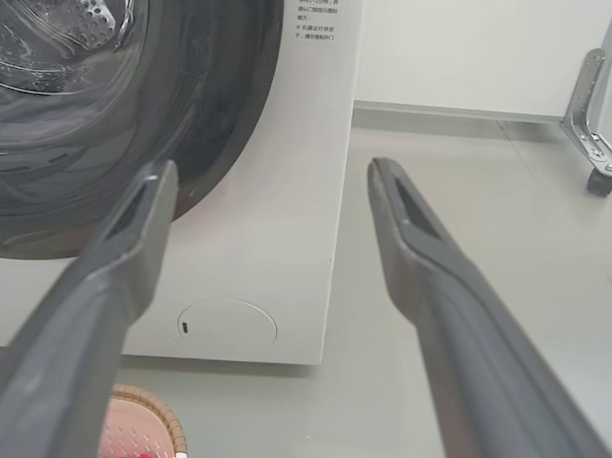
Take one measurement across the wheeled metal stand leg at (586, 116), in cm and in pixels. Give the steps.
Physical span ≈ 27.4 cm
Endpoints: (580, 69), (597, 195)
Span in pixels = √((597 − 580)² + (195 − 69)²) = 127 px
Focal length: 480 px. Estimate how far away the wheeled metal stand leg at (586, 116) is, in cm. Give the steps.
Distance from the camera = focal length × physical span / span in pixels = 480 × 27.4 / 127 = 103.6 cm
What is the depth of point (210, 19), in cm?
35.9
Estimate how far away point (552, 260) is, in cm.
81.7
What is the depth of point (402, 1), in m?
0.976
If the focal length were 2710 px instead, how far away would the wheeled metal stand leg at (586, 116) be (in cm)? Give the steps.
Distance from the camera = focal length × physical span / span in pixels = 2710 × 27.4 / 127 = 584.7 cm
